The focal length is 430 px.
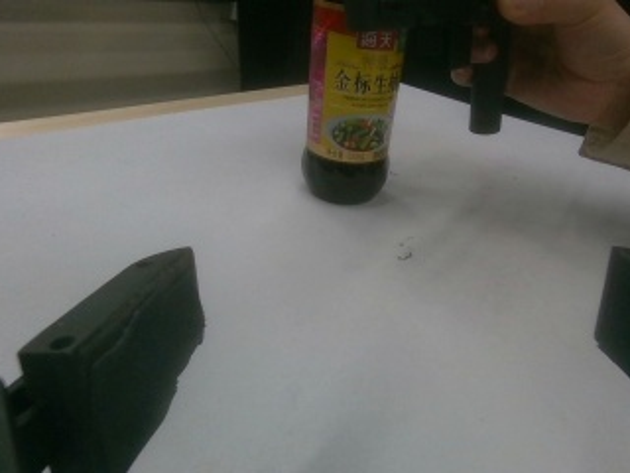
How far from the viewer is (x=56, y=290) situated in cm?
21.8

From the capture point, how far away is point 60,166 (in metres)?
0.331

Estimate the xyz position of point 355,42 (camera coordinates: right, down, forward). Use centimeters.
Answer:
(2.4, -11.4, 25.0)

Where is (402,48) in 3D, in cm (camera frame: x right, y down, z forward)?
(5.6, -12.0, 26.8)

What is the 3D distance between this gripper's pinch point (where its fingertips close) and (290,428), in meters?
0.087

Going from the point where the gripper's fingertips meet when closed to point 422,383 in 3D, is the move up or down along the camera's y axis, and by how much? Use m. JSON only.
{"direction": "down", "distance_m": 0.057}

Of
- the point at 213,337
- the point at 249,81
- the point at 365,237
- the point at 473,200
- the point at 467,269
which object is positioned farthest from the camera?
the point at 249,81

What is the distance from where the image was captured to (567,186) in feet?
1.297

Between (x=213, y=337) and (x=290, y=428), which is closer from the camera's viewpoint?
(x=290, y=428)

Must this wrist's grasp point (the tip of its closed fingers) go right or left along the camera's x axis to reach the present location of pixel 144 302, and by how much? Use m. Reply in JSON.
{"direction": "left", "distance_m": 0.048}

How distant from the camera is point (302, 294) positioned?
0.751ft

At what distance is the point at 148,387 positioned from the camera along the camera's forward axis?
0.239 feet

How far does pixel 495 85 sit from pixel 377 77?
0.085m

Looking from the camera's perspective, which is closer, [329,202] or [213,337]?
[213,337]

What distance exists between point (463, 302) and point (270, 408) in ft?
0.404

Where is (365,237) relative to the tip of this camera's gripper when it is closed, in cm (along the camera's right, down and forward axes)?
(1.4, -0.7, 17.1)

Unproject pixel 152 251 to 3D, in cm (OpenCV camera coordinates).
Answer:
(-9.1, 0.8, 25.2)

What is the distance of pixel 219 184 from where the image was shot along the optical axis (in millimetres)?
331

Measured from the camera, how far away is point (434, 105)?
0.604 meters

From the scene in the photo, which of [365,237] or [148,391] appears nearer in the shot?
[148,391]

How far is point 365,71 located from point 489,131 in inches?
4.13

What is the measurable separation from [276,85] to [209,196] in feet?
4.632

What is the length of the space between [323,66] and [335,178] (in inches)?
2.89

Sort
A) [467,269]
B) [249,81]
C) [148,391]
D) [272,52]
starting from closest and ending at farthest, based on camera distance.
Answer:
[148,391] → [467,269] → [272,52] → [249,81]

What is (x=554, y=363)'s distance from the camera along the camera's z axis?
0.650 feet

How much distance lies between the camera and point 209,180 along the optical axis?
33.4 cm

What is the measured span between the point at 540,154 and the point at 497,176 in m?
0.112
